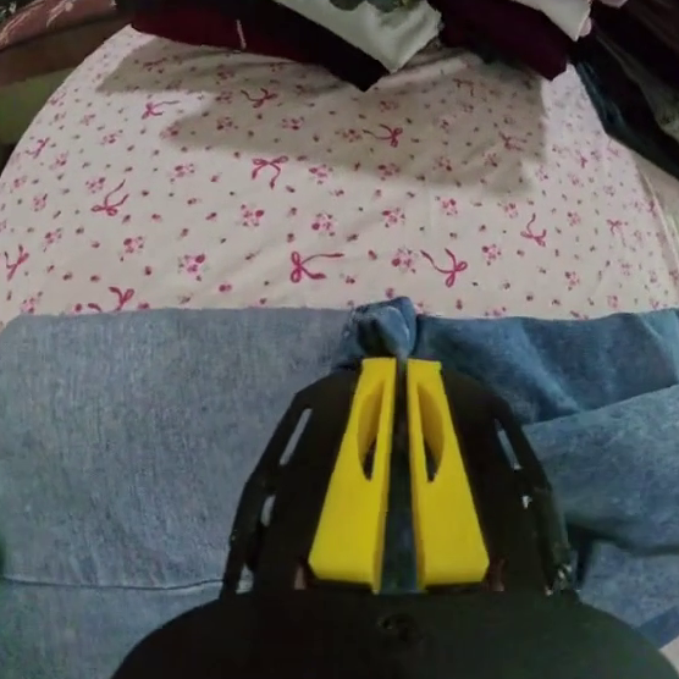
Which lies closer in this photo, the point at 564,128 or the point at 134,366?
the point at 134,366

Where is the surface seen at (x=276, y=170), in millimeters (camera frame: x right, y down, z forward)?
(-50, -125, 240)

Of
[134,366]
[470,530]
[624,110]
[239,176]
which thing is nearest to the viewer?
[470,530]

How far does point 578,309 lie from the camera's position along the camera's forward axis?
0.233m

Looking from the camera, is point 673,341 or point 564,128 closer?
point 673,341

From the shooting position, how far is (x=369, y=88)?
27.6cm

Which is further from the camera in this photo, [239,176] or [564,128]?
[564,128]

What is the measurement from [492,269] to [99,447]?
0.271 meters

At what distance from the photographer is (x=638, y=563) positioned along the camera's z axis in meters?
0.144

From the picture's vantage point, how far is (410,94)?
0.283 metres

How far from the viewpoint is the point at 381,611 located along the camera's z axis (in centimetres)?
4.5

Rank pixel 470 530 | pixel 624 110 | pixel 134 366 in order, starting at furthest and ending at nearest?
pixel 624 110 → pixel 134 366 → pixel 470 530

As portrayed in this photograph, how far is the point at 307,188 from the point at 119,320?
0.151m

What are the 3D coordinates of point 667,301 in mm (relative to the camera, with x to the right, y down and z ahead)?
(336, -48, 250)

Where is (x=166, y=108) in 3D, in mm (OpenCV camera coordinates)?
(-162, -205, 254)

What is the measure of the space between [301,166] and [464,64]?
267 millimetres

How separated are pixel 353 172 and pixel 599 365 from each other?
0.224 meters

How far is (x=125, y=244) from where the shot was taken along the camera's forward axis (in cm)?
21.5

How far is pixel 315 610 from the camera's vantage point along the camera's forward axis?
0.047 m

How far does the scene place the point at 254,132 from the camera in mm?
250

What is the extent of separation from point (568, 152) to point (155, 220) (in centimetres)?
39.8

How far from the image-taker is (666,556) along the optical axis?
5.64 inches

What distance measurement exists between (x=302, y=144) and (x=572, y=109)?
0.361m
